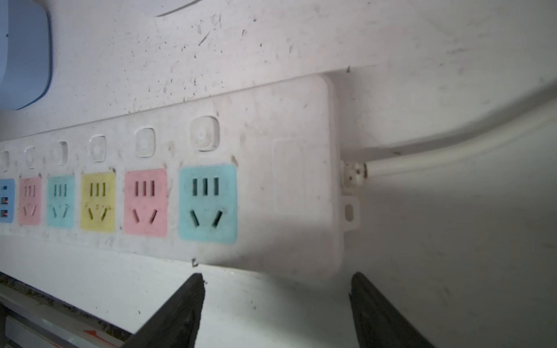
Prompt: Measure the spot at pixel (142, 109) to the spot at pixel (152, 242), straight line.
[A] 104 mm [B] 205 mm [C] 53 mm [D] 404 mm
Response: A

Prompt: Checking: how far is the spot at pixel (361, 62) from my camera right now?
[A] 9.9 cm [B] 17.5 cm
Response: A

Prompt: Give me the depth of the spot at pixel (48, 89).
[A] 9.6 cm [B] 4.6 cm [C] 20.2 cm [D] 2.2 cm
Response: C

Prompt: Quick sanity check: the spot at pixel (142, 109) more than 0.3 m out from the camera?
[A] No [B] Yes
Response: A

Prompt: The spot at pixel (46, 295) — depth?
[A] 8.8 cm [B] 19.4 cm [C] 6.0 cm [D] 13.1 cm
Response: B

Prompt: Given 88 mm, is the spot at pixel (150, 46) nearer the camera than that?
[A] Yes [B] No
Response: B

